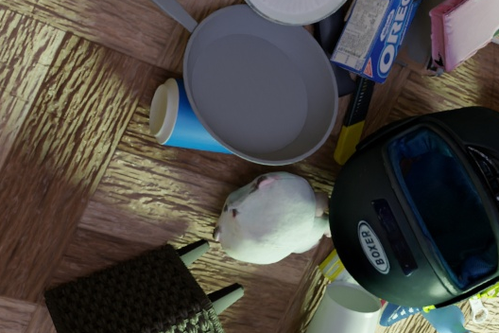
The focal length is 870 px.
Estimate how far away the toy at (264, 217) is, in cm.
114.0
